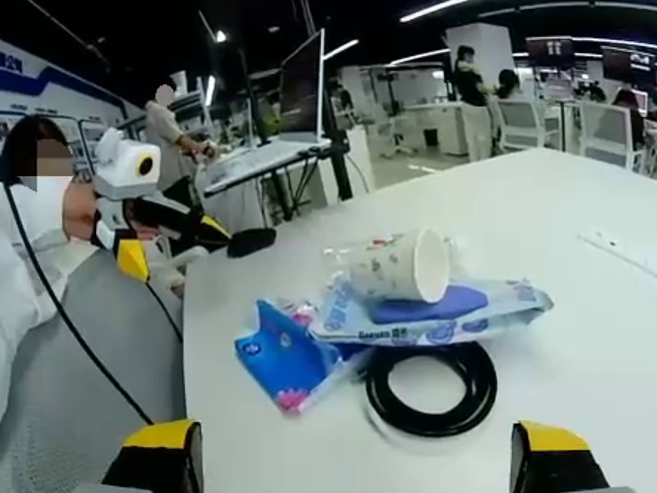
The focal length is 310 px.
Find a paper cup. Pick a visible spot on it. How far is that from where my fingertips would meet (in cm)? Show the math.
Where the fingertips would meet: at (376, 413), depth ≈ 12.8 cm
Paper cup: at (407, 267), depth ≈ 26.7 cm
Forward = object depth − fingertip depth = 26.7 − 12.8 = 13.9 cm
Right of the fingertips ≈ 3.8 cm
Down from the fingertips ≈ -7.1 cm
Total distance = √(forward² + right² + down²) = √(13.9² + 3.8² + (-7.1)²) = 16.1 cm
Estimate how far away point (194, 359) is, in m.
0.337
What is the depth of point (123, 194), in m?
0.276
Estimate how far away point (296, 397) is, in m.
0.257
